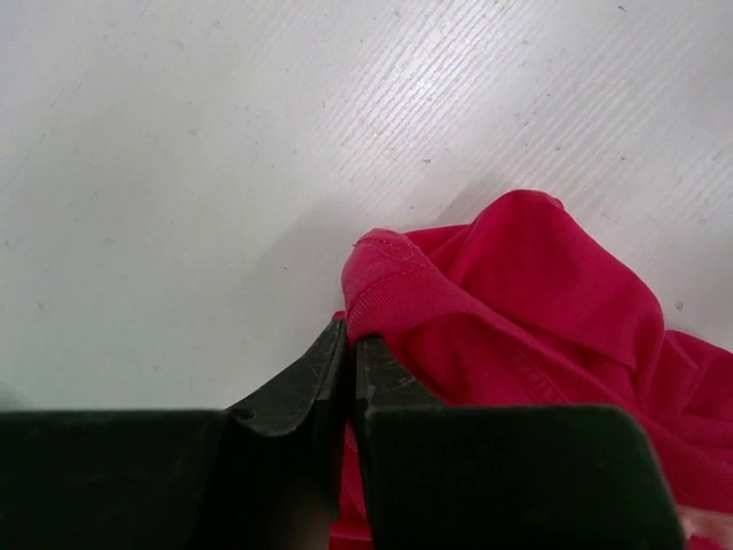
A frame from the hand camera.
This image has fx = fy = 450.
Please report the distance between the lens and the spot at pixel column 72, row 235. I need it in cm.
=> 21.4cm
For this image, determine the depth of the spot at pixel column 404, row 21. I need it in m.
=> 0.189m
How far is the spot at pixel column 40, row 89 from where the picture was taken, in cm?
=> 20.4cm
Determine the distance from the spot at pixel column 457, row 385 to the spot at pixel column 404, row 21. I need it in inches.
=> 6.0in
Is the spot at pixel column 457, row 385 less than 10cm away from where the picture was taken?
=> nope
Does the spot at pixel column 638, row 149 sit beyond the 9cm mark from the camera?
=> yep
